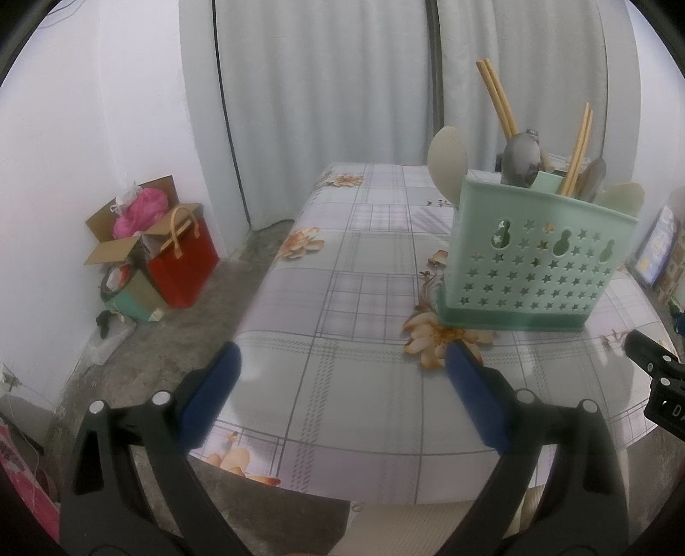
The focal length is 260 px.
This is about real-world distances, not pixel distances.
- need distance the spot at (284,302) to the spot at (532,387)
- 10.3 in
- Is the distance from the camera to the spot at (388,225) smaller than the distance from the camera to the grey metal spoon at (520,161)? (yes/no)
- no
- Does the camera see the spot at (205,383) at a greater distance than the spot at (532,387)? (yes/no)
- no
